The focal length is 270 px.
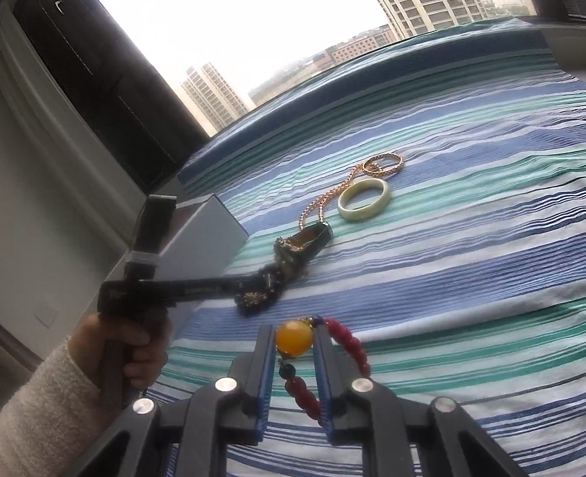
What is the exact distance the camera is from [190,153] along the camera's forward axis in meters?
1.024

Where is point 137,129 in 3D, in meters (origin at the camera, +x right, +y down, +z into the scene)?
(-0.663, -0.477, 0.970)

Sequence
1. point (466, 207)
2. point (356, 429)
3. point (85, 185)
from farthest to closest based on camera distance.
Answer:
1. point (85, 185)
2. point (466, 207)
3. point (356, 429)

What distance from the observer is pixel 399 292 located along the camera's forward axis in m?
0.224

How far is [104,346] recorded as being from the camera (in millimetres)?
185

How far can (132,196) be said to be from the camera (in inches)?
37.83

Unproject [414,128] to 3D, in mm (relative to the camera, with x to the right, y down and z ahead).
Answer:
(223, -206, 443)

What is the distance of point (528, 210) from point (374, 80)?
1.843 feet

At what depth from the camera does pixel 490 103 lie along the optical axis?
36.7cm

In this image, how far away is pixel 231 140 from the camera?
2.632 ft

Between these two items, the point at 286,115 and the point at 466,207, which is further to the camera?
the point at 286,115

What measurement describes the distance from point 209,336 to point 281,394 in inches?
5.98

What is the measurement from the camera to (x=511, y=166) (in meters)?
0.242

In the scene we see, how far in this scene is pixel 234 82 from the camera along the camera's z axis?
33.90 inches

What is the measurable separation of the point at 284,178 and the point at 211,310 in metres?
0.343

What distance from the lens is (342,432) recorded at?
0.196 feet

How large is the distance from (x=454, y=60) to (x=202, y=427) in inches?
30.71

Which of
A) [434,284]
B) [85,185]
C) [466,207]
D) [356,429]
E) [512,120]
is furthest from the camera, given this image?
[85,185]

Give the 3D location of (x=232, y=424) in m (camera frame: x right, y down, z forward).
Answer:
(-0.017, 0.052, 0.063)

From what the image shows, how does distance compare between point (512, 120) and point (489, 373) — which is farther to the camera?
point (512, 120)

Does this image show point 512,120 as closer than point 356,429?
No

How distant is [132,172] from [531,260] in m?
1.373

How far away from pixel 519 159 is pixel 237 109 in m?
0.921
